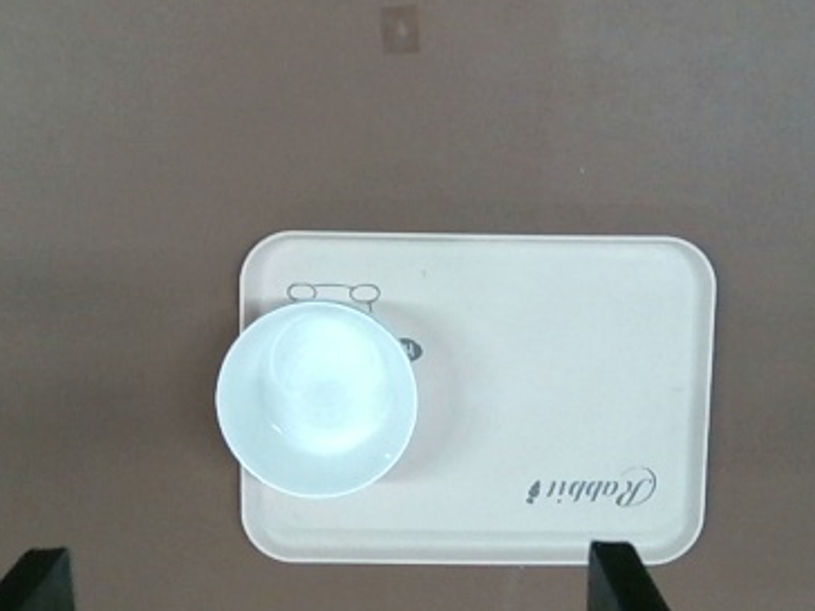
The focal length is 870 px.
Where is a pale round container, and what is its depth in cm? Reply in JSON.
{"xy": [316, 397], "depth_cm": 55.3}
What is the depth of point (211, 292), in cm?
56.3
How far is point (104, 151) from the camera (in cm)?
55.4
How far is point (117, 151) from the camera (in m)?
0.555
